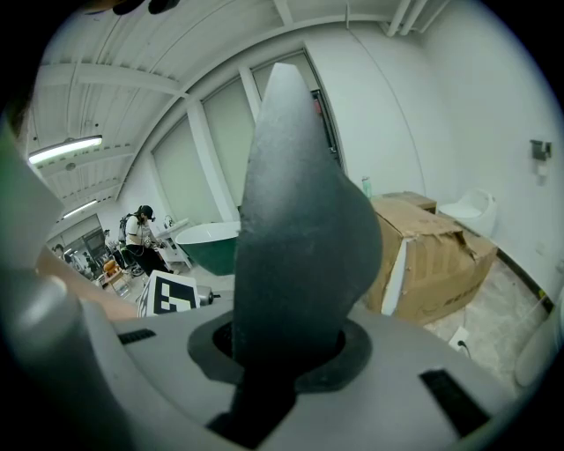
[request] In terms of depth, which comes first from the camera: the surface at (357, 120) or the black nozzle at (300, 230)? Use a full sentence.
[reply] For the surface at (357, 120) versus the black nozzle at (300, 230), closer to the camera is the black nozzle at (300, 230).
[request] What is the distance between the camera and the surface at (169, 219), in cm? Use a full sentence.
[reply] From the viewpoint of this photo, the surface at (169, 219) is 227.6cm away.
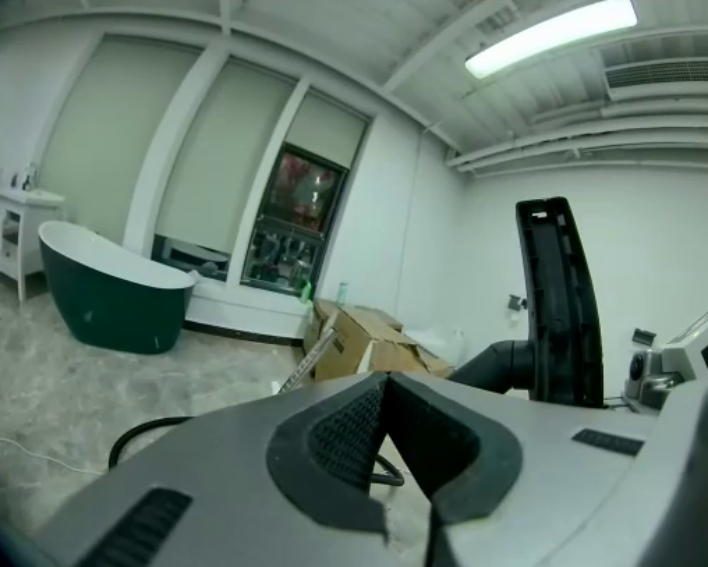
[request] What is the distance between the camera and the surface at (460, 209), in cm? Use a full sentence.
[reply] From the viewpoint of this photo, the surface at (460, 209) is 244.2cm away.
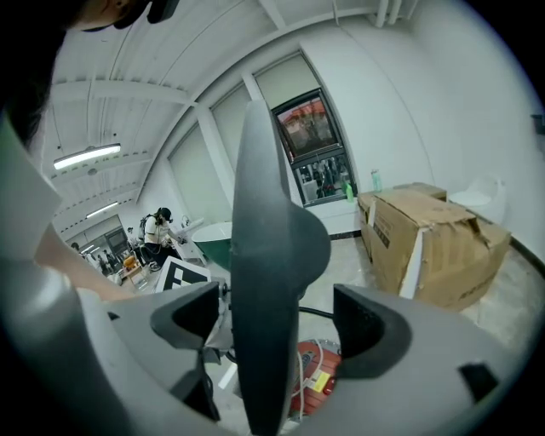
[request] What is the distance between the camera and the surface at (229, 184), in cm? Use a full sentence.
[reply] From the viewpoint of this photo, the surface at (229, 184) is 186.6cm away.
